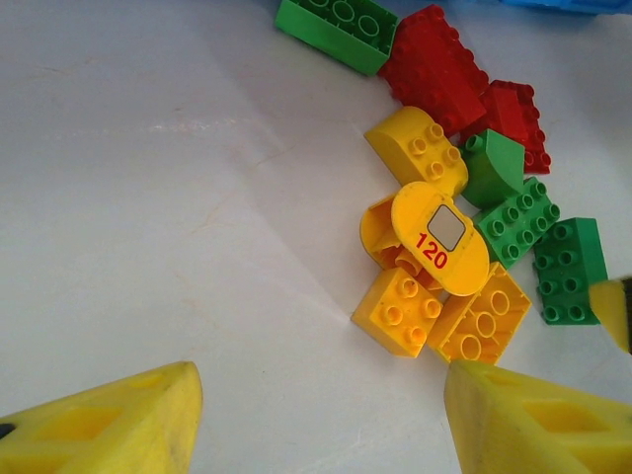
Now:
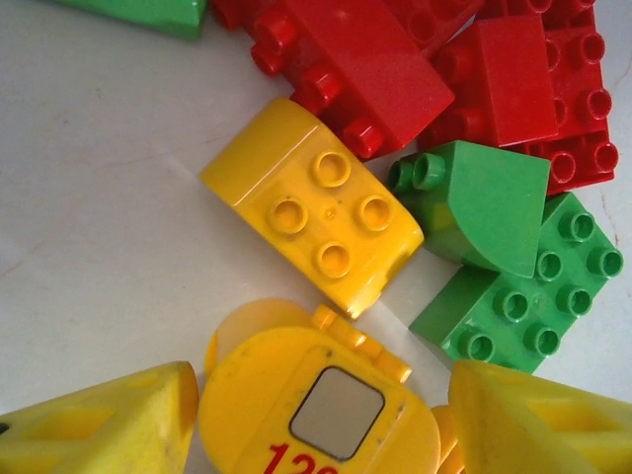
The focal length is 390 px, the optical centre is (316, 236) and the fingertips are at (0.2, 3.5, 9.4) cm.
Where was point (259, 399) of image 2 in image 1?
[415, 210]
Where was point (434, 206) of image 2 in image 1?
[476, 159]
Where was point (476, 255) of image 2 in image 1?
[496, 183]
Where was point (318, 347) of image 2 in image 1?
[438, 195]
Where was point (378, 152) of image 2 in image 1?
[454, 129]
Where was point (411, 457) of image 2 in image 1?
[477, 261]
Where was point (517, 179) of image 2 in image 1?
[513, 150]
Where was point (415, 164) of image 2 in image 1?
[467, 141]
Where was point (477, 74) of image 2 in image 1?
[493, 108]
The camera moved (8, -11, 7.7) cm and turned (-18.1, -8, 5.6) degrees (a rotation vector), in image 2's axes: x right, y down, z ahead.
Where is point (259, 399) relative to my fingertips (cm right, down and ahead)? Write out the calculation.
In image 1: (415, 210)
Lens distortion: small
Corrected for the turn = (415, 210) rotated by (18.1, 8, -5.6) degrees = (477, 60)
Shift in y = 60 - 399 = -339 px
Pixels from centre = 60 - 236 = -176 px
Depth = (focal length × move down - pixels from centre × move ahead) / shift = (390 × (-11) - (-176) × 7.7) / (-339) = (-4290 - (-1355.2)) / (-339) = -2934.8 / (-339) = 8.7 cm
Right of the camera = (x - centre x) × depth / focal length = (259 - 316) × 8.7 / 390 = -1.3 cm
Down from the camera = (y - centre y) × depth / focal length = (399 - 236) × 8.7 / 390 = 3.6 cm
Offset = (right, down, depth) - fingertips = (-1.3, 3.6, 8.7) - (0.2, 3.5, 9.4) = (-1.5, 0.1, -0.7) cm
Would the fingertips close on that exact spot? yes
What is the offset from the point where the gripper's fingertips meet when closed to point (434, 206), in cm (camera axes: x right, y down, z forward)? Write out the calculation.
In image 1: (476, 159)
Lens distortion: small
Corrected for the turn = (476, 159) rotated by (18.1, 8, -5.6) degrees = (555, -18)
Shift in y = -18 - 206 = -224 px
Pixels from centre = -18 - 236 = -254 px
Depth = (focal length × move down - pixels from centre × move ahead) / shift = (390 × (-11) - (-254) × 7.7) / (-224) = (-4290 - (-1955.8)) / (-224) = -2334.2 / (-224) = 10.4 cm
Right of the camera = (x - centre x) × depth / focal length = (434 - 316) × 10.4 / 390 = 3.1 cm
Down from the camera = (y - centre y) × depth / focal length = (206 - 236) × 10.4 / 390 = -0.8 cm
Offset = (right, down, depth) - fingertips = (3.1, -0.8, 10.4) - (0.2, 3.5, 9.4) = (2.9, -4.3, 1.0) cm
Would the fingertips close on that exact spot? no
